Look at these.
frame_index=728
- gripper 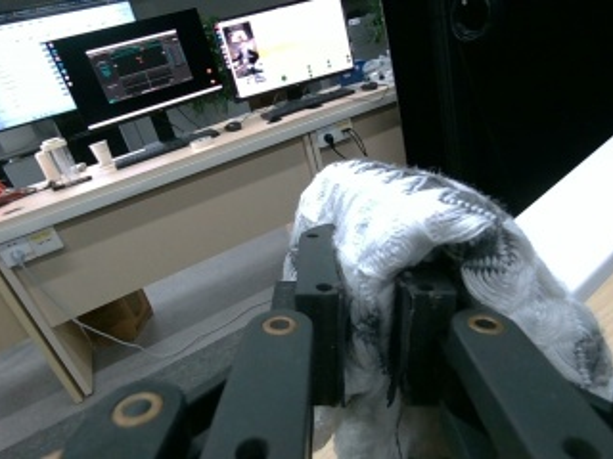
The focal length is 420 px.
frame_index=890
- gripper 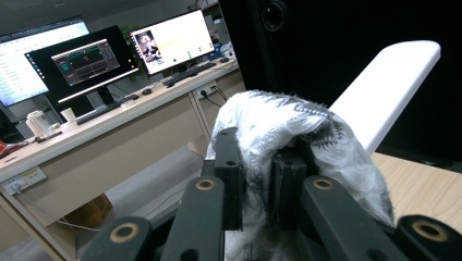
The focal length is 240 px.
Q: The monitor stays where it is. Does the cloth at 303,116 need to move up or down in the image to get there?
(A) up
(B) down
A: A
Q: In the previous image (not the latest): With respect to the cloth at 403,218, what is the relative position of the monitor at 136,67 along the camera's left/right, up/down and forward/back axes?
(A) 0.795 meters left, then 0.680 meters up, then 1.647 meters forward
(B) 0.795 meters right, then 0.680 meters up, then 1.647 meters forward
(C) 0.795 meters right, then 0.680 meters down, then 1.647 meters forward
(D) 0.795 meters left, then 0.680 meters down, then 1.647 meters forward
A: A
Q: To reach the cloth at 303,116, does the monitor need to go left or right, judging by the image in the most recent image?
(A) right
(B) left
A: A
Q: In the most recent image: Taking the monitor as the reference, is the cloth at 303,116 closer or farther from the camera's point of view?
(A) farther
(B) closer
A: B
